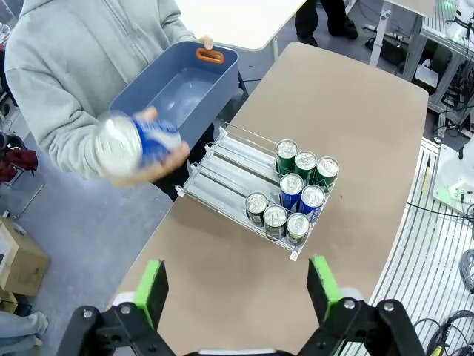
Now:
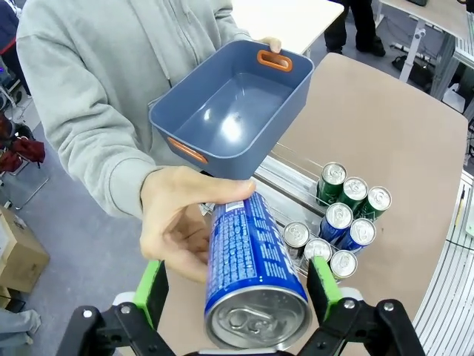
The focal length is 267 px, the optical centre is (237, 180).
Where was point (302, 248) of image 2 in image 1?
[261, 213]
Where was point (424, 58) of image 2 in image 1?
[397, 37]
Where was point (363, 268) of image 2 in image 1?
[324, 231]
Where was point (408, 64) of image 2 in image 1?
[378, 45]
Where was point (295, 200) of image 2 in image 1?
[260, 176]
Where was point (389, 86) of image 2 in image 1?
[348, 68]
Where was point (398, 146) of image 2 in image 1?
[355, 121]
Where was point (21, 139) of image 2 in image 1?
[13, 149]
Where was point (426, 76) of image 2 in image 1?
[401, 54]
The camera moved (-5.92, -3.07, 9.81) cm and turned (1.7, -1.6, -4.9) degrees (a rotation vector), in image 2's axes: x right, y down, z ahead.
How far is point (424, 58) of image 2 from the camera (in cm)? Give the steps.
Same point in image 1: (397, 37)
Lens distortion: too large to triangulate
Depth ~ 204.2 cm
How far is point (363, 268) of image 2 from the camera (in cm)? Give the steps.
Same point in image 1: (324, 231)
Lens distortion: too large to triangulate
Depth ~ 55.0 cm
